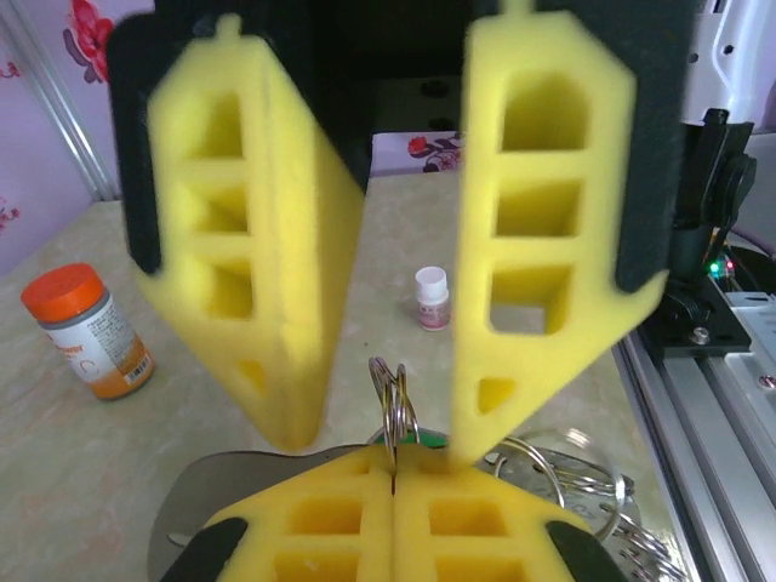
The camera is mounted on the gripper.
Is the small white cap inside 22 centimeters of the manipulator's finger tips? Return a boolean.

False

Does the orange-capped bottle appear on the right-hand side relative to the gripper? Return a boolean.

False

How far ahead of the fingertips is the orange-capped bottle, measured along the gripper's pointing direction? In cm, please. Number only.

22.6

